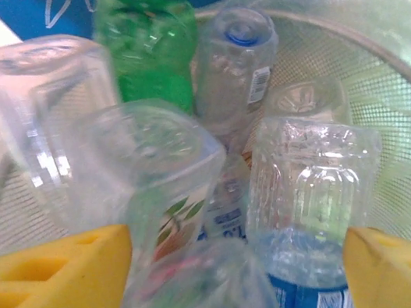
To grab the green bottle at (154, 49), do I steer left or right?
left
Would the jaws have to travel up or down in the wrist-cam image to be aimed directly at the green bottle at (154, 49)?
up
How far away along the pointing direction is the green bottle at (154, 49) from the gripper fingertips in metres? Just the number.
0.104
